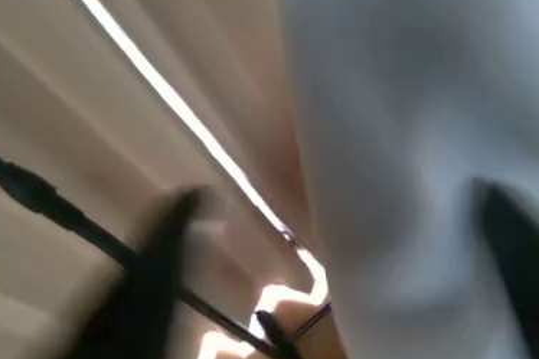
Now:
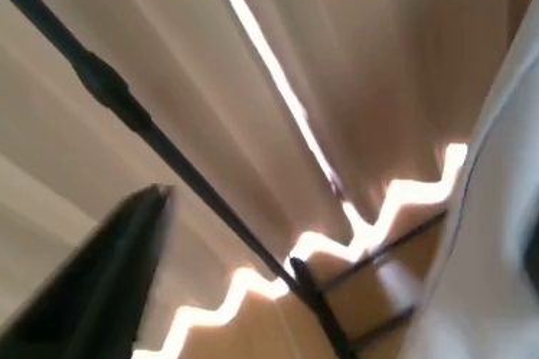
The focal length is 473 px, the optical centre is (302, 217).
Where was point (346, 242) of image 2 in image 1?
[307, 289]
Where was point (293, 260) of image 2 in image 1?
[259, 314]
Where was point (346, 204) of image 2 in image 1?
[301, 250]
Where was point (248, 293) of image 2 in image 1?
[219, 354]
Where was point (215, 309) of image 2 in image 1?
out of view
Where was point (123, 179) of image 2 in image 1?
[70, 265]
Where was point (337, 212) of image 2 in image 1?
[293, 260]
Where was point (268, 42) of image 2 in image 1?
[197, 116]
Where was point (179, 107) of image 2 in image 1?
[117, 189]
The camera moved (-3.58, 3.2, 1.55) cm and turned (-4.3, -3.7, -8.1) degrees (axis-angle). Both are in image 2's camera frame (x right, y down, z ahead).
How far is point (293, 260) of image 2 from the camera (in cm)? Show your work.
Match in image 1: (259, 314)
Lens distortion: small
Without the rotation = (259, 314) rotated by (4.3, 3.7, 8.1) degrees = (279, 273)
Parallax in x = 279 - 293 = -14 px
Pixels from centre = 279 - 302 = -23 px
Depth = (focal length * move right - pixels from centre * move ahead) / parallax = (473 * (-3.58) - (-23) * 1.55) / (-14) = (-1693.34 - (-35.65)) / (-14) = -1657.69 / (-14) = 118.4 cm
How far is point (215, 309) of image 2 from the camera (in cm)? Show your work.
Match in image 1: out of view, so can't triangulate
Depth ~ 123.0 cm
